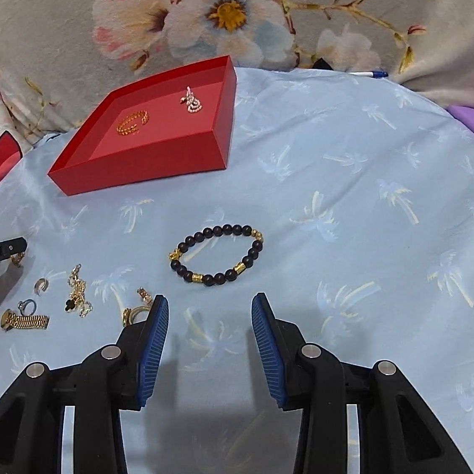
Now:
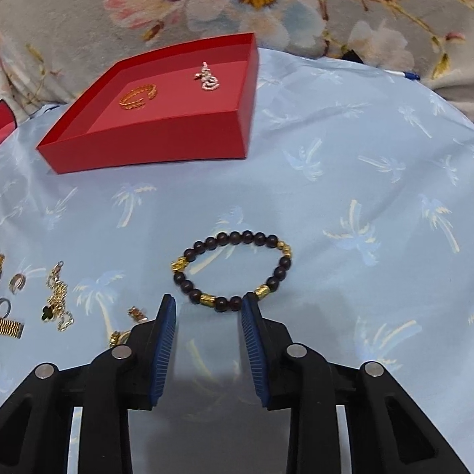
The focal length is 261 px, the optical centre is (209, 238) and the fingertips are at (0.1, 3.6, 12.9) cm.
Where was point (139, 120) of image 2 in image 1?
[134, 145]
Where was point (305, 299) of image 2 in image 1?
[274, 271]
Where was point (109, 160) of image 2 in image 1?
[111, 181]
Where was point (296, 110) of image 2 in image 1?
[270, 122]
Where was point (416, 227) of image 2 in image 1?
[374, 207]
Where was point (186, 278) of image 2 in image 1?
[180, 264]
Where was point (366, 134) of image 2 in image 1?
[331, 135]
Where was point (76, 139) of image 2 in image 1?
[81, 164]
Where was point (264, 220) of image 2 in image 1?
[241, 215]
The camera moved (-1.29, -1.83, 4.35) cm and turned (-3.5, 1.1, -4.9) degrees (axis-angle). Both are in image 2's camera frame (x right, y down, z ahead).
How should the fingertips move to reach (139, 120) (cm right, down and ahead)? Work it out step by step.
Same point in image 1: (134, 145)
Lens distortion: too large to triangulate
Depth ~ 30.0 cm
Right of the camera ~ -9.0 cm
Down from the camera ~ -15.0 cm
Offset = (right, down, depth) - fingertips = (-9.0, -15.0, 30.0) - (0.1, 3.6, 12.9) = (-9.1, -18.6, 17.1) cm
Would closing now pinch that exact spot? no
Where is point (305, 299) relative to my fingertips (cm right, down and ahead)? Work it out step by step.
Same point in image 1: (274, 271)
Lens distortion: too large to triangulate
Depth ~ 13.6 cm
Right of the camera ~ 5.3 cm
Down from the camera ~ 3.4 cm
Offset = (right, down, depth) - fingertips = (5.3, 3.4, 13.6) - (0.1, 3.6, 12.9) = (5.2, -0.2, 0.7) cm
Would closing now pinch that exact spot? no
